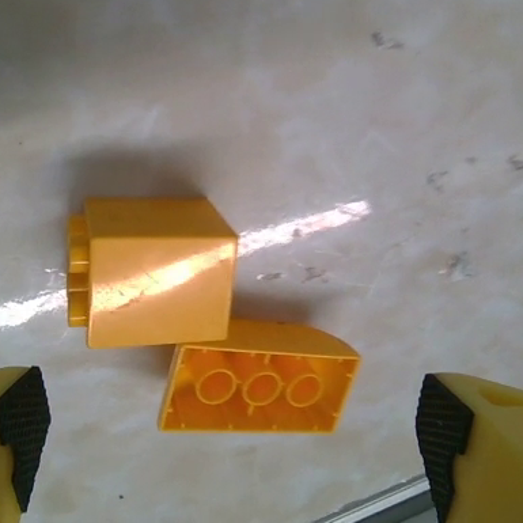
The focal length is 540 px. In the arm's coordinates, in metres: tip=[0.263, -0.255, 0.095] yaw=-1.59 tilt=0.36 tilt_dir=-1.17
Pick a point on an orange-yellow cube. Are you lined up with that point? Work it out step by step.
Orange-yellow cube: at (151, 261)
Spot straight below the gripper: (169, 278)
Error right in the picture ≈ -0.004 m
Error up in the picture ≈ 0.006 m
Picture right, in the arm's axes = (cos(yaw), sin(yaw)) = (cos(-1.59), sin(-1.59)) = (-0.019, -1.000)
Picture up, in the arm's axes = (-sin(yaw), cos(yaw)) = (1.000, -0.019)
Move = error right × picture right + error up × picture up = -0.004 × (-0.019, -1.000) + 0.006 × (1.000, -0.019) = (0.006, 0.004) m
Goal = tip + move = (0.263, -0.255) + (0.006, 0.004) = (0.269, -0.251) m
Length of the move = √(0.006² + 0.004²) = 0.007 m
Lined up (within 0.02 m)? 0.007 < 0.02, so yes
